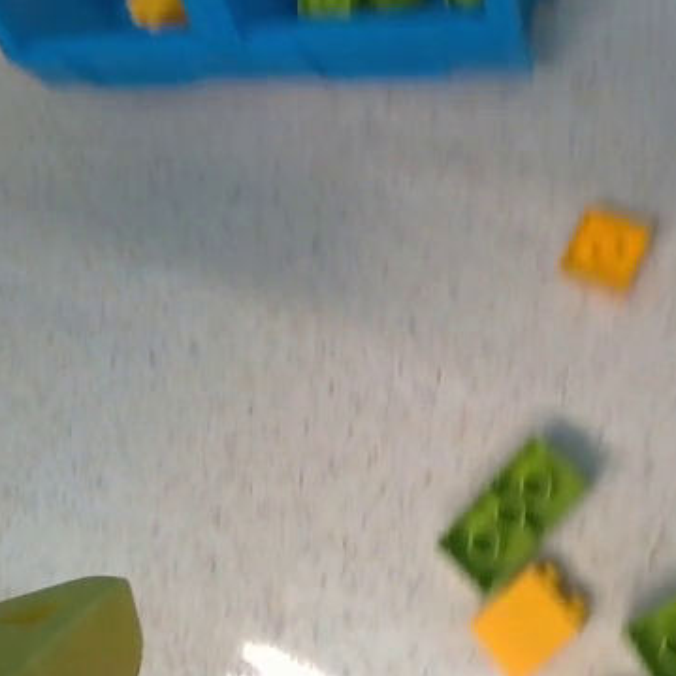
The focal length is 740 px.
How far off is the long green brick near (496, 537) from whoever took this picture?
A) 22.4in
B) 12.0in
B)
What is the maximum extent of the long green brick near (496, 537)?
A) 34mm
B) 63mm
B)
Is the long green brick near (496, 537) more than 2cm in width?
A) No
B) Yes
B)
